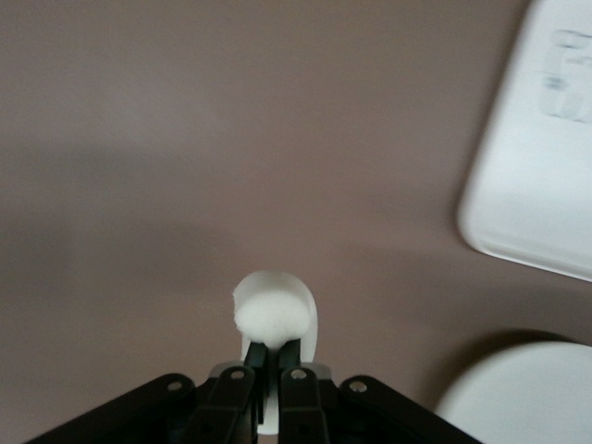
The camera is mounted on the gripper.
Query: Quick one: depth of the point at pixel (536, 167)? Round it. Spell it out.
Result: twenty-nine centimetres
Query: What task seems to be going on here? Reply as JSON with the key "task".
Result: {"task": "picking up or moving an object on a tabletop"}
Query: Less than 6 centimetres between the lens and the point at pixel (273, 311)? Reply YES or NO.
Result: NO
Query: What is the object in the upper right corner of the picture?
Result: A white, round-cornered object with faint markings
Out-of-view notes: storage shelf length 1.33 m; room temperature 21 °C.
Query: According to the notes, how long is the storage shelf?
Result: 1.33 m
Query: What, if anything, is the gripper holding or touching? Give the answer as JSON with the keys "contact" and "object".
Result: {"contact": true, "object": "white object with a rounded, soft-looking end"}
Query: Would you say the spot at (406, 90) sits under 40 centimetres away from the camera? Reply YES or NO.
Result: YES
